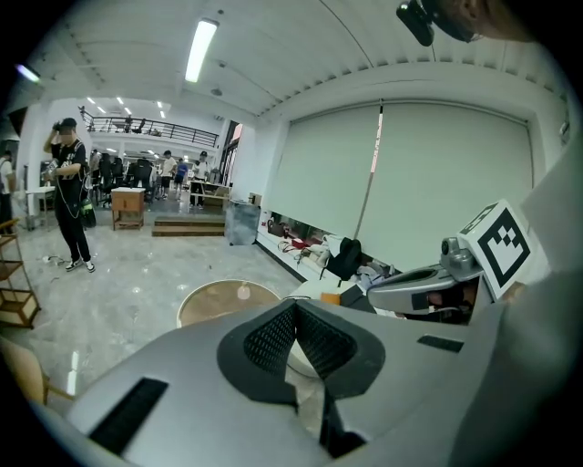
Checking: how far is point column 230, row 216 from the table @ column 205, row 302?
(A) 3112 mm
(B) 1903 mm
(B) 1903 mm
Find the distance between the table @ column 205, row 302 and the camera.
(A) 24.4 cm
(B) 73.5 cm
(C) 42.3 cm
(B) 73.5 cm
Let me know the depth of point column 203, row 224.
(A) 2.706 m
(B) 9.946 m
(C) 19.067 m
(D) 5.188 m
(A) 2.706 m
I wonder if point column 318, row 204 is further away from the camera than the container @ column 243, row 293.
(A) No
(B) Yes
(B) Yes
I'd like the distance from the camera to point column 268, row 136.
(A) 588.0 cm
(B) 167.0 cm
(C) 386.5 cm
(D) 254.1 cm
(D) 254.1 cm
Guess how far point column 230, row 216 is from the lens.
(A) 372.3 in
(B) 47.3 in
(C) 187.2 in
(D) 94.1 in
(D) 94.1 in
